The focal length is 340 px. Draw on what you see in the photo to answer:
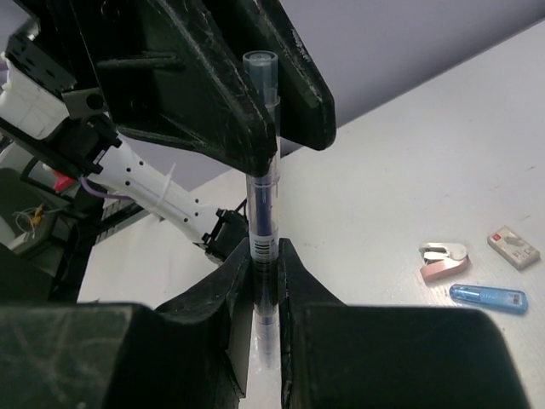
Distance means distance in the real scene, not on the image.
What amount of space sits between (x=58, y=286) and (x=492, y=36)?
278.5cm

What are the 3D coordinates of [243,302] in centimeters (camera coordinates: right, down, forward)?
(-1.1, 3.0, 10.0)

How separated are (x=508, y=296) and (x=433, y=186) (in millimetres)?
212

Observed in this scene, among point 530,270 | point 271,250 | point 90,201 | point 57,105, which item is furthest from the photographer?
point 90,201

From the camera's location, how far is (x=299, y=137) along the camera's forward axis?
8.7cm

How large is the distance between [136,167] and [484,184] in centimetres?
52.9

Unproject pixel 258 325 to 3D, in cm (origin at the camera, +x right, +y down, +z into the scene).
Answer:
(-0.9, 5.4, 14.6)

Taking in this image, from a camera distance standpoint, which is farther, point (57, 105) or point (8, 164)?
point (8, 164)

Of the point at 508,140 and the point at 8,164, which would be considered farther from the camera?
the point at 8,164

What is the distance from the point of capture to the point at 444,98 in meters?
0.660

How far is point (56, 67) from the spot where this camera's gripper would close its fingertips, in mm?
189

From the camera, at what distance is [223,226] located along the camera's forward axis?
0.552 m

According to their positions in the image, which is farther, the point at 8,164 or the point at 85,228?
the point at 85,228

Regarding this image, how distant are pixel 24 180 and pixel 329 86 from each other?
1.704m

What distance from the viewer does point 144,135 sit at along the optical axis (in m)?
0.115

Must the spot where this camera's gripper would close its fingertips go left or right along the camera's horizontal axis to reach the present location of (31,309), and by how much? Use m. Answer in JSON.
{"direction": "left", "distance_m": 0.020}

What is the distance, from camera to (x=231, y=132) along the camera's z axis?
0.256 feet

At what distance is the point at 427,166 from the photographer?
23.22 inches

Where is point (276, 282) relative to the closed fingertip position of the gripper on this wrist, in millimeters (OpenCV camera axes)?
(4, 12, -19)

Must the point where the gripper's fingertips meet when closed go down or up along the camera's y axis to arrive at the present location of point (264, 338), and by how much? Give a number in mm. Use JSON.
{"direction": "down", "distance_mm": 43}

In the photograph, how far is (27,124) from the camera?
37.1cm

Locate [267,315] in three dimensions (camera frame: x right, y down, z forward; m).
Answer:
(-0.005, 0.048, 0.140)

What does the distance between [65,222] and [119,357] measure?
2989 mm

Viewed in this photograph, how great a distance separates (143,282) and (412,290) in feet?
1.993

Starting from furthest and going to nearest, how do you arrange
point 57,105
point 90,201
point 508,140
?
point 90,201
point 508,140
point 57,105

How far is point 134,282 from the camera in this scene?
0.812 m

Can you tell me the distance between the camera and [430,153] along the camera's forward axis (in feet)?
1.975
